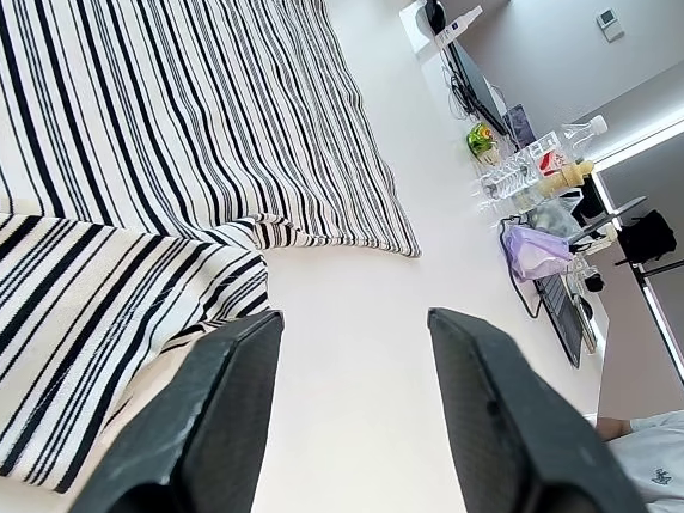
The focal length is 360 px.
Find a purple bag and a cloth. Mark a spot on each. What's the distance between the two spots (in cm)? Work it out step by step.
Purple bag: pixel (536, 254), depth: about 67.1 cm
Cloth: pixel (177, 132), depth: about 20.0 cm
Difference across the image: about 42.6 cm
Depth difference = 67.1 - 20.0 = 47.1 cm
Total distance = sqrt(difference across the image^2 + depth difference^2) = sqrt(42.6^2 + 47.1^2) = 63.5 cm
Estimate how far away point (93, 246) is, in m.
0.146
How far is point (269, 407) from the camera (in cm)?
9.4
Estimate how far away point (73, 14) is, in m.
0.177
